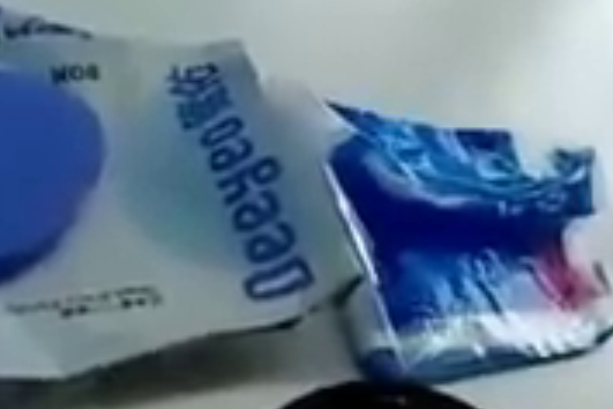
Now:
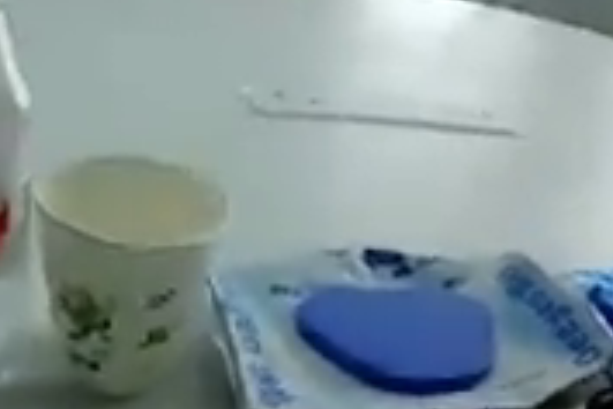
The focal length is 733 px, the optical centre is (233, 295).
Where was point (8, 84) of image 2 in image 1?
out of view
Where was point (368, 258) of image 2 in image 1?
out of view
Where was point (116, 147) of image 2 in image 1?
out of view
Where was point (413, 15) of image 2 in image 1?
out of view
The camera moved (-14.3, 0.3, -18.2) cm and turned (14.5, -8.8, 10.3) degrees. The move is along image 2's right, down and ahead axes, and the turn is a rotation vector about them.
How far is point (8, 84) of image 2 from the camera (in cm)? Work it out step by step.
Same point in image 1: out of view, so can't triangulate
Estimated depth ≈ 21.9 cm
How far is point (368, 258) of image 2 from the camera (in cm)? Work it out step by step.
Same point in image 1: out of view, so can't triangulate
Estimated depth ≈ 39.8 cm
